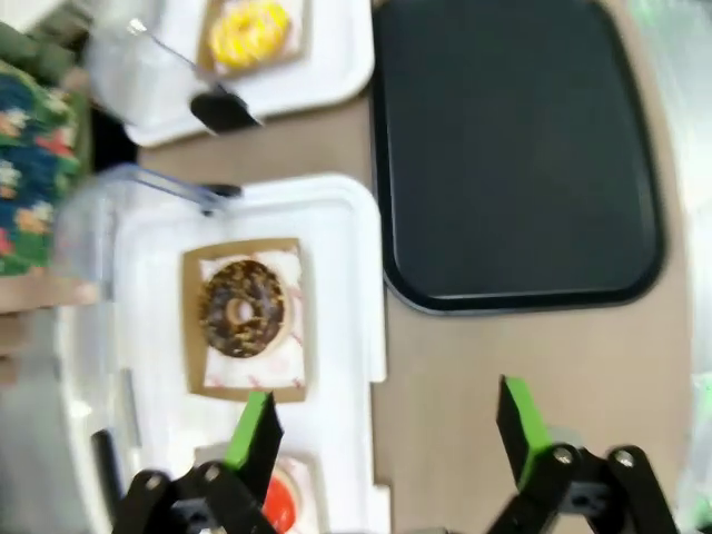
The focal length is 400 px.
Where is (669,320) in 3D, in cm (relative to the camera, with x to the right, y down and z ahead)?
(27.8, 3.0, 29.2)

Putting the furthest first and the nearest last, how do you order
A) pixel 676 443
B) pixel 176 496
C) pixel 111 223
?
pixel 111 223 → pixel 676 443 → pixel 176 496

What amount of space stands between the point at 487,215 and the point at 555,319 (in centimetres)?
10.8

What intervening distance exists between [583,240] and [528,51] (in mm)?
192

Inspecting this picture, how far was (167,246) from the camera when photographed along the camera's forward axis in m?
0.409

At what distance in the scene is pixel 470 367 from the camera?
0.336 m

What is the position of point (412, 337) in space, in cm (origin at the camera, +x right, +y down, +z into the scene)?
(4.2, 4.4, 34.9)

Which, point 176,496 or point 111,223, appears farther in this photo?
point 111,223

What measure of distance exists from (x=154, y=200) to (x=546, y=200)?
1.326 feet

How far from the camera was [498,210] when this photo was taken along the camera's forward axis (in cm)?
33.0

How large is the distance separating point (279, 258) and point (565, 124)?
29.5 cm

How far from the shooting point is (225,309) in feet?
1.161

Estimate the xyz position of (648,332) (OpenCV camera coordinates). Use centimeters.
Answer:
(25.5, 4.0, 29.7)

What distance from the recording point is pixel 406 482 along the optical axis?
34.8 cm

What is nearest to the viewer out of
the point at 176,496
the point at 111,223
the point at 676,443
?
the point at 176,496

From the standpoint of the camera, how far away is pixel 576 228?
0.313 metres

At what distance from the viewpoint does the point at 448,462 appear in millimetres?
339

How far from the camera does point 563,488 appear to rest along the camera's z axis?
0.257 ft

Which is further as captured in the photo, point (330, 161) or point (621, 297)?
point (330, 161)

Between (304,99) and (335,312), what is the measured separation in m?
0.205

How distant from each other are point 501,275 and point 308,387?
201 millimetres

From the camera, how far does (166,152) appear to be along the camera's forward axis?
0.423 meters

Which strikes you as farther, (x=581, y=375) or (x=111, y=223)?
(x=111, y=223)
